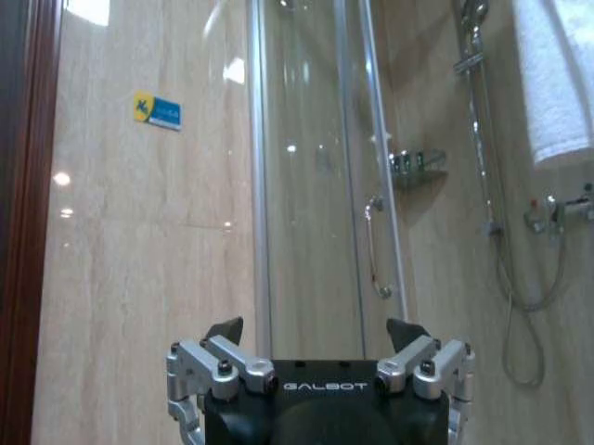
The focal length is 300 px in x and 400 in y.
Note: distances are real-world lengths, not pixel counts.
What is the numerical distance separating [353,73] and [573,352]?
1.02 m

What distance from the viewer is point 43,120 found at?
67.1 cm

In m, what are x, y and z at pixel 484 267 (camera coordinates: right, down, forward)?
(0.740, 0.128, 1.228)

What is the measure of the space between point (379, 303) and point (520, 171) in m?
0.90

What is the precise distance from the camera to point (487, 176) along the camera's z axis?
4.002ft

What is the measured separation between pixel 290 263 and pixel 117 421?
1.635 ft

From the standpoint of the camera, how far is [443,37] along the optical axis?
1416 mm

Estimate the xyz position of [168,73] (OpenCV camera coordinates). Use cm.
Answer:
(-39.7, -33.7, 88.2)

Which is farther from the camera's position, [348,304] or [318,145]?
[318,145]

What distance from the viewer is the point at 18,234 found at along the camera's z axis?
2.022ft

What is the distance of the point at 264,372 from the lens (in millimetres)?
130

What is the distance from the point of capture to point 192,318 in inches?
31.85

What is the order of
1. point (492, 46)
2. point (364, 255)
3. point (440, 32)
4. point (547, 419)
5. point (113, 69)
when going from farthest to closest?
1. point (440, 32)
2. point (492, 46)
3. point (547, 419)
4. point (113, 69)
5. point (364, 255)

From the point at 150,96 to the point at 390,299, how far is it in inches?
29.65

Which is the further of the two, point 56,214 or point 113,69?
point 113,69

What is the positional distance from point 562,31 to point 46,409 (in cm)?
108.3

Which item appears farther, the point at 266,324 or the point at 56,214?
the point at 266,324

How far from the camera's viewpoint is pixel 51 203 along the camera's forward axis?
669mm

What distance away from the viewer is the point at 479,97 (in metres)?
1.26

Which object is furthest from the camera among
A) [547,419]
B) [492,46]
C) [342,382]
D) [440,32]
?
[440,32]

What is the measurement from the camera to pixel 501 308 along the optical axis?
1.16 m

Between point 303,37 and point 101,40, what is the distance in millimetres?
553

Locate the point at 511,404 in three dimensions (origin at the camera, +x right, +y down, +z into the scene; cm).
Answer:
(77.9, 50.2, 111.8)
